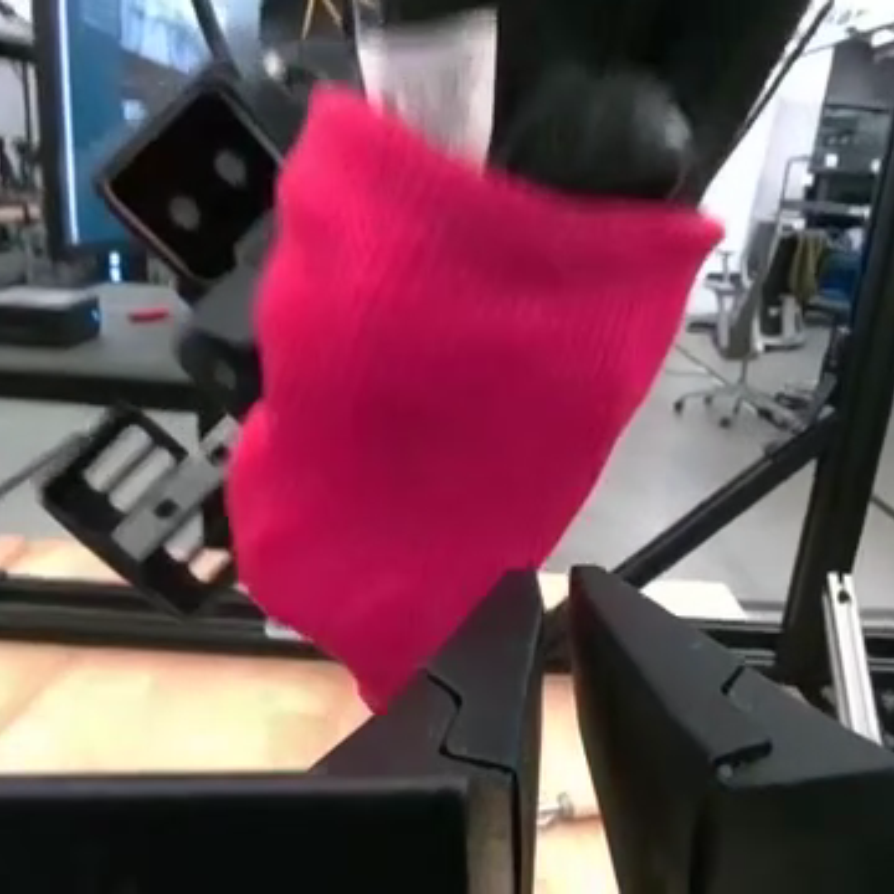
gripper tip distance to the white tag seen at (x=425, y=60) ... 2.9 inches.
